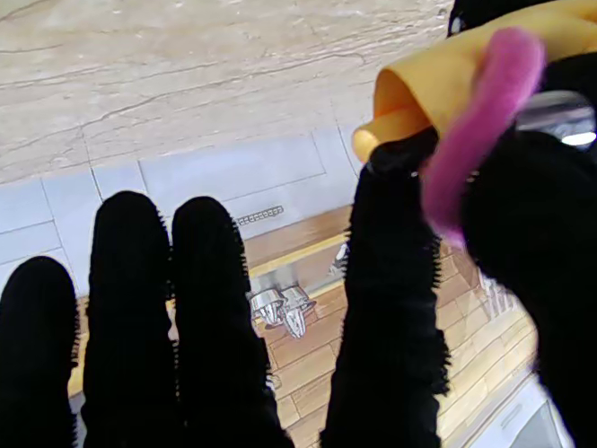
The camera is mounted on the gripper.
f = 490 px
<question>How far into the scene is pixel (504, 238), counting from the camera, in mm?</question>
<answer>The depth is 77mm.</answer>
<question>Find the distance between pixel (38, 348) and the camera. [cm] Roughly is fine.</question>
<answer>Approximately 10cm.</answer>
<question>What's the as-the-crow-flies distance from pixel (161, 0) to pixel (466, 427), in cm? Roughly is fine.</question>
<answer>roughly 65cm</answer>
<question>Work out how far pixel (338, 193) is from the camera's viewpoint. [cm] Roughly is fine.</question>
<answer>I'd say 66cm.</answer>
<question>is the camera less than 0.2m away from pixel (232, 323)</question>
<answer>yes</answer>
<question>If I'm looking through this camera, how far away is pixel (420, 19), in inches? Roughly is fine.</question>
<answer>Somewhere near 12in.</answer>
